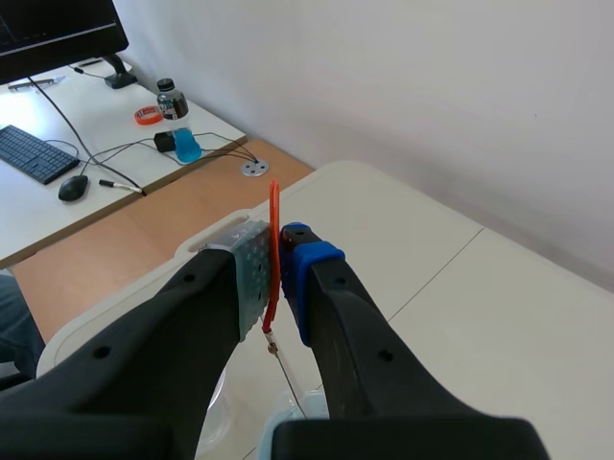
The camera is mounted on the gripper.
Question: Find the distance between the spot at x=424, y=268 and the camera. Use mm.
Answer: 489mm, roughly.

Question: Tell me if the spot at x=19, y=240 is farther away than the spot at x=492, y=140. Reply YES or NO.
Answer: YES

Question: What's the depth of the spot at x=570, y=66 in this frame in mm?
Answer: About 471mm from the camera.

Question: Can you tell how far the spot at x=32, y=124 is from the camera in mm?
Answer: Looks like 1228mm.

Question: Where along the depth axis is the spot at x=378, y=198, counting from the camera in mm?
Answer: 586mm, roughly.

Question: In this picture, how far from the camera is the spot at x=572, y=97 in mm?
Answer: I'd say 488mm.

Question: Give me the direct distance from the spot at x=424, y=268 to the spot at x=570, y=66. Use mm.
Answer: 317mm

